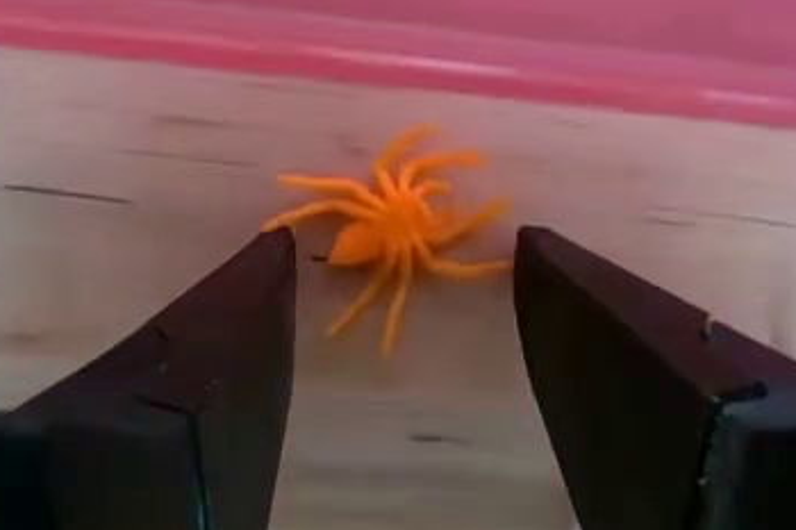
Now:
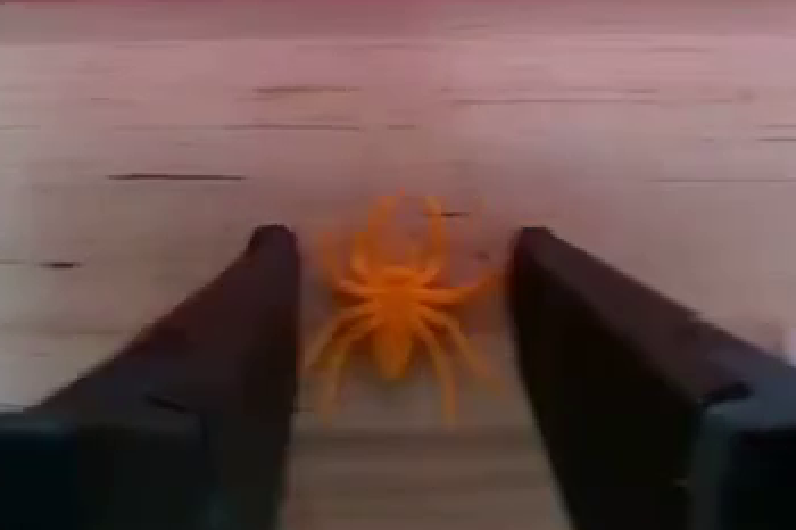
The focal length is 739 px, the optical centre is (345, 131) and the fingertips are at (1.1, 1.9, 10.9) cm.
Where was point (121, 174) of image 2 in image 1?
[11, 189]
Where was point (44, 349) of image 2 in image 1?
out of view
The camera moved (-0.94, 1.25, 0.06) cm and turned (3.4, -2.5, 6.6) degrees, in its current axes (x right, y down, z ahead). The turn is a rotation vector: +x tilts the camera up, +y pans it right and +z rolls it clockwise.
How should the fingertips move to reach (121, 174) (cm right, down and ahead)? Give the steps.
Match in image 1: (11, 189)
Lens distortion: small
Without the rotation = (11, 189) rotated by (-3.4, 2.5, -6.6) degrees = (58, 268)
Disparity in y = 268 − 174 = 94 px
Pixels from centre = 268 − 131 = 137 px
Depth = (focal length × move down − pixels from centre × move ahead) ÷ disparity = (739 × 1.25 − 137 × 0.06) ÷ 94 = (923.75 − 8.22) ÷ 94 = 915.53 ÷ 94 = 9.7 cm
Right of the camera = (x − centre x) × depth ÷ focal length = (121 − 345) × 9.7 ÷ 739 = -2.9 cm
Down from the camera = (y − centre y) × depth ÷ focal length = (174 − 131) × 9.7 ÷ 739 = 0.6 cm
Offset = (right, down, depth) − fingertips = (-2.9, 0.6, 9.7) − (1.1, 1.9, 10.9) = (-4.0, -1.3, -1.2) cm
Between the fingers? maybe
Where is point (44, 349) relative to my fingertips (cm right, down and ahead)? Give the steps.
Match in image 1: out of view, so can't triangulate
Depth by eye ≈ 10.1 cm
Right of the camera = (x − centre x) × depth ÷ focal length = (44 − 345) × 10.1 ÷ 739 = -4.1 cm
Down from the camera = (y − centre y) × depth ÷ focal length = (349 − 131) × 10.1 ÷ 739 = 3.0 cm
Offset = (right, down, depth) − fingertips = (-4.1, 3.0, 10.1) − (1.1, 1.9, 10.9) = (-5.2, 1.1, -0.8) cm
Between the fingers? no
